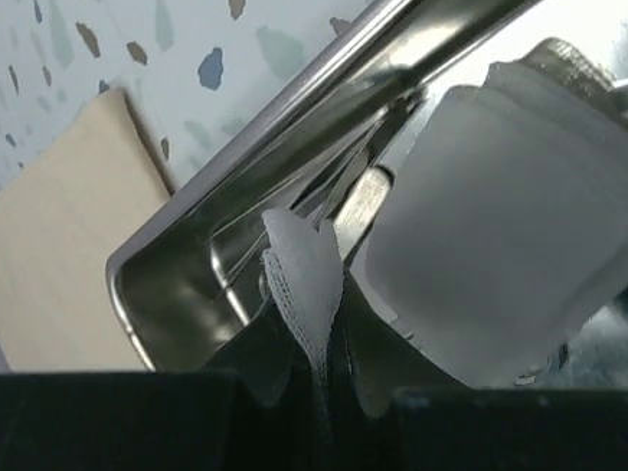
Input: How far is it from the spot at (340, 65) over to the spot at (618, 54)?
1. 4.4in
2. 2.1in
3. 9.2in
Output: 2.
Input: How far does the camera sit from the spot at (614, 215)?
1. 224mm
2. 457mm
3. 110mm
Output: 3.
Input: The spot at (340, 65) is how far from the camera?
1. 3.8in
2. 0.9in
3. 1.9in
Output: 1.
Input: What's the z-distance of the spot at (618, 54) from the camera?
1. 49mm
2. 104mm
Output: 2.
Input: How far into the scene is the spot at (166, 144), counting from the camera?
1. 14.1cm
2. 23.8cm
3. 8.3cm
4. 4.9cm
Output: 2.
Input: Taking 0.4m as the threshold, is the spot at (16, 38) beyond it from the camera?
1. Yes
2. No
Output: 2.
